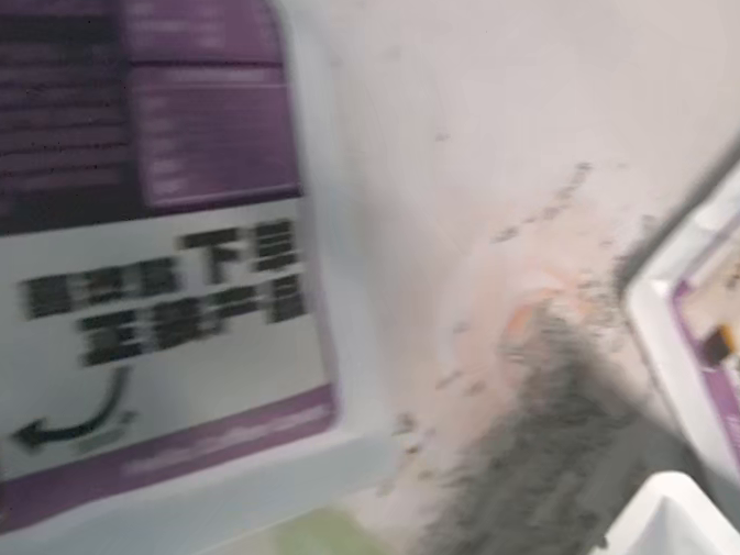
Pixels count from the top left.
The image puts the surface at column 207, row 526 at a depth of 13.4 cm.
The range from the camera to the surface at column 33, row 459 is 12.0 cm.
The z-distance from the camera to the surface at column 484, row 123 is 15.6 cm.
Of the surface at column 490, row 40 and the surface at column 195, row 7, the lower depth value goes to the surface at column 195, row 7.
